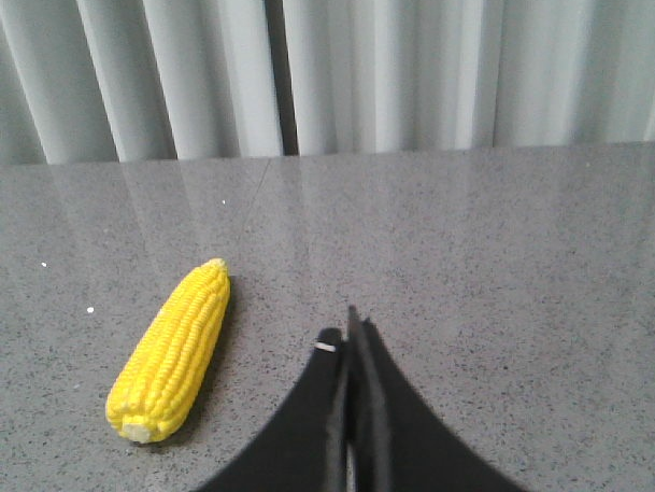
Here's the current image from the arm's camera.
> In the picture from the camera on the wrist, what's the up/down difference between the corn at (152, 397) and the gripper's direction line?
Go 146 millimeters down.
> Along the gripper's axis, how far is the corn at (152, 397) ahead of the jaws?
About 171 millimeters, forward only.
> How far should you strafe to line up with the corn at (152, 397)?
It's 120 millimeters left.
